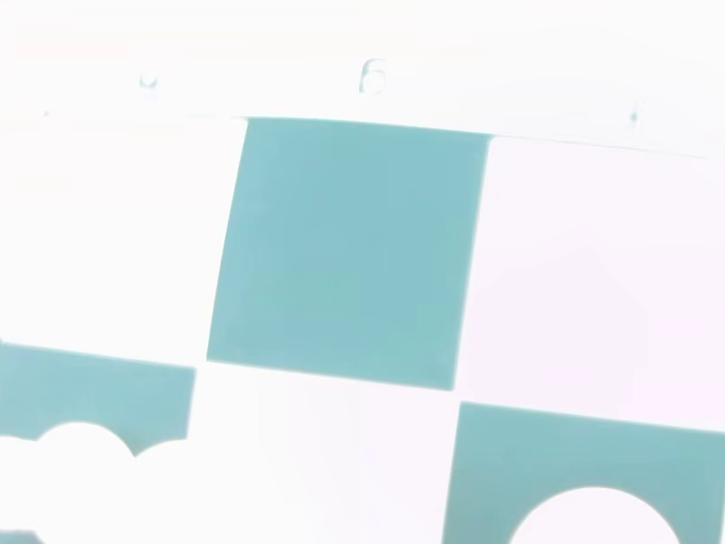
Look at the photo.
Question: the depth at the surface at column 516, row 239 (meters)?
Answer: About 0.152 meters from the camera.

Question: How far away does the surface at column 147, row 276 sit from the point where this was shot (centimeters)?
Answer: Its depth is about 16.4 centimeters.

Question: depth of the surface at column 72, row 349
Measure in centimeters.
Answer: Approximately 16.4 centimeters.

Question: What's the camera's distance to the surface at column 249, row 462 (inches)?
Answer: About 6.1 inches.

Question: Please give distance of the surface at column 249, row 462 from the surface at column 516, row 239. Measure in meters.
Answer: Roughly 0.049 meters.

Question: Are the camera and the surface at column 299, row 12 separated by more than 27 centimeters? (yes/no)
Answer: no

